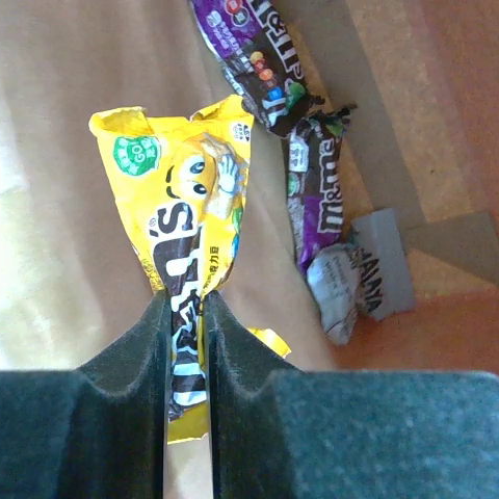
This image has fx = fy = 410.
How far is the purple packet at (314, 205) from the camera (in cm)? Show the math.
Physical size ≈ 11.0 cm
Endpoints: (310, 264), (321, 111)
Apparent size = √((321 − 310)² + (264 − 111)²) = 153 px
Depth = focal length × physical size ÷ apparent size = 410 × 11.0 ÷ 153 = 29.5 cm
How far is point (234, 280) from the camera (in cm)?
29.0
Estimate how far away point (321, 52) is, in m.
0.29
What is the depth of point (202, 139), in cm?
13.3
